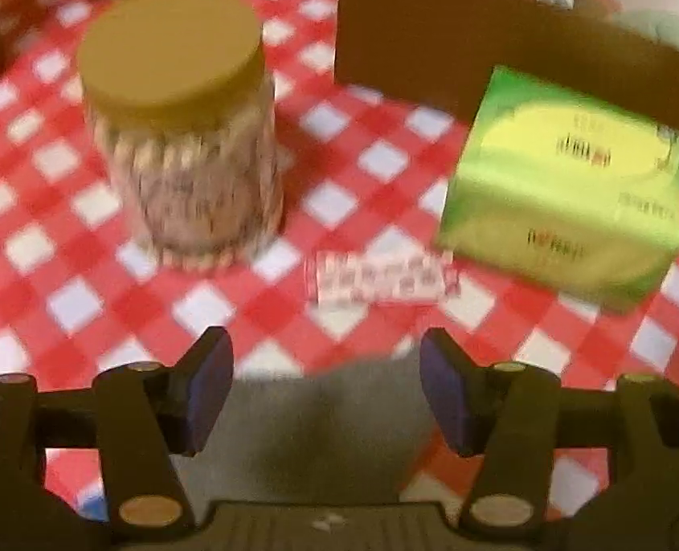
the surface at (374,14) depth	38 cm
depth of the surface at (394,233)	37 cm
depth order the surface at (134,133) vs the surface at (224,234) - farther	the surface at (224,234)
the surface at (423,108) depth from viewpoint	44 cm
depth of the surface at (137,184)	28 cm
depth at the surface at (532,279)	34 cm
